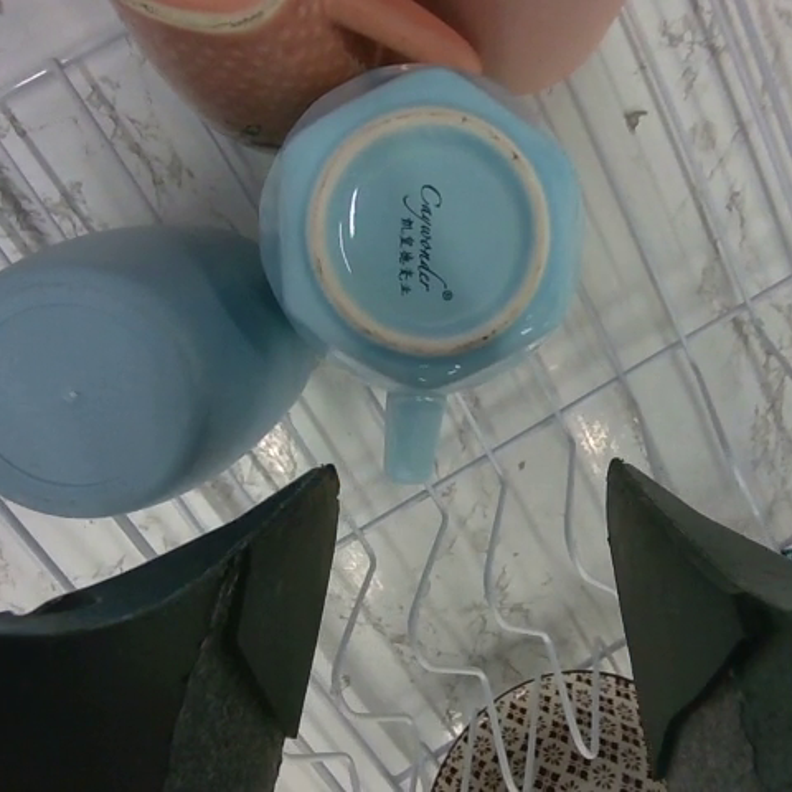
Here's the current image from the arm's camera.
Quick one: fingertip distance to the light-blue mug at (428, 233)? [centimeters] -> 6 centimeters
